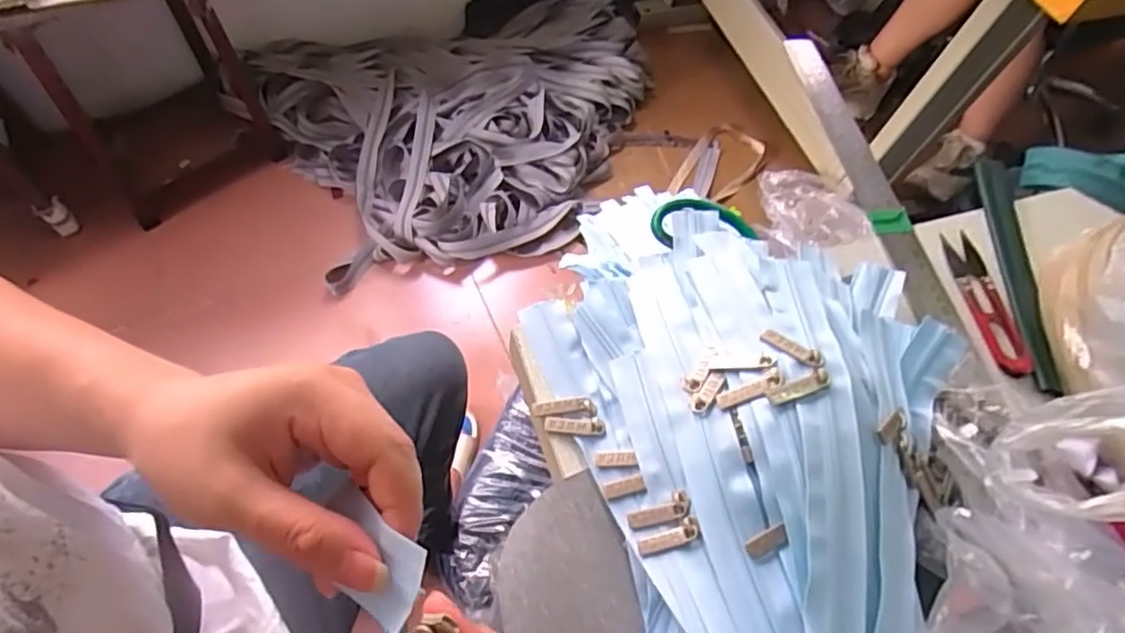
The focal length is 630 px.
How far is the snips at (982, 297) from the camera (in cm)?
46.6
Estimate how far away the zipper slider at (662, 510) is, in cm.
36.5
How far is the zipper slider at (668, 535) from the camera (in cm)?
35.6
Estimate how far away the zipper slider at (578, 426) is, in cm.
40.8
